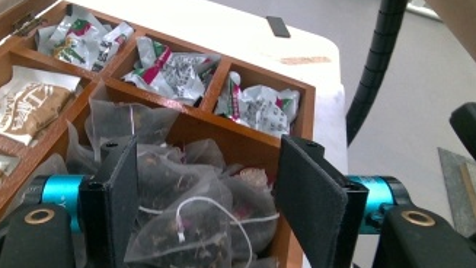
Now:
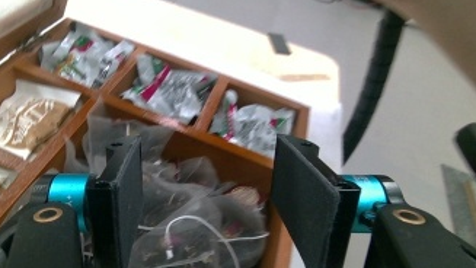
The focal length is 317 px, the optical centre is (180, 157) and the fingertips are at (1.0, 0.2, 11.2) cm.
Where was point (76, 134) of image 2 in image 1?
[78, 119]
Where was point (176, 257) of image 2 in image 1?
[188, 239]
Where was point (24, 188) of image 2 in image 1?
[27, 174]
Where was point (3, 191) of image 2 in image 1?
[5, 178]
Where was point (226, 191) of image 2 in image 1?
[234, 173]
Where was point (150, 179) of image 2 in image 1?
[158, 162]
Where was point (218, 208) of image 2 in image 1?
[229, 189]
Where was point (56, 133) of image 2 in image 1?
[56, 118]
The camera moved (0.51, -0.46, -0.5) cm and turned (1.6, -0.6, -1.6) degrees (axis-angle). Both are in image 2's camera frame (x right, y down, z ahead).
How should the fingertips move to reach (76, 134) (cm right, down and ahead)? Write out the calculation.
Same point in image 1: (78, 119)
Lens distortion: small
Corrected for the turn = (78, 119) rotated by (-1.6, 0.6, 1.6) degrees = (83, 125)
Shift in y = 125 - 134 = -9 px, too small to triangulate
Depth by eye: about 17.0 cm
Right of the camera = (x - centre x) * depth / focal length = (76 - 180) * 17.0 / 317 = -5.6 cm
Down from the camera = (y - centre y) * depth / focal length = (134 - 157) * 17.0 / 317 = -1.2 cm
From the fingertips = (right, down, depth) - fingertips = (-5.6, -1.2, 17.0) - (1.0, 0.2, 11.2) = (-6.6, -1.4, 5.8) cm
Between the fingers? no
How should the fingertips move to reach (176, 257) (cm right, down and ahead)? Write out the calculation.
Same point in image 1: (188, 239)
Lens distortion: small
Corrected for the turn = (188, 239) rotated by (-1.6, 0.6, 1.6) degrees = (189, 249)
Shift in x = 189 - 176 = 13 px
Pixels from centre = 189 - 180 = 9 px
Depth = (focal length * move right - pixels from centre * move ahead) / shift = (317 * 0.51 - 9 * (-0.5)) / 13 = (161.67 - (-4.5)) / 13 = 166.17 / 13 = 12.8 cm
Right of the camera = (x - centre x) * depth / focal length = (176 - 180) * 12.8 / 317 = -0.2 cm
Down from the camera = (y - centre y) * depth / focal length = (257 - 157) * 12.8 / 317 = 4.0 cm
From the fingertips = (right, down, depth) - fingertips = (-0.2, 4.0, 12.8) - (1.0, 0.2, 11.2) = (-1.2, 3.8, 1.6) cm
Between the fingers? no
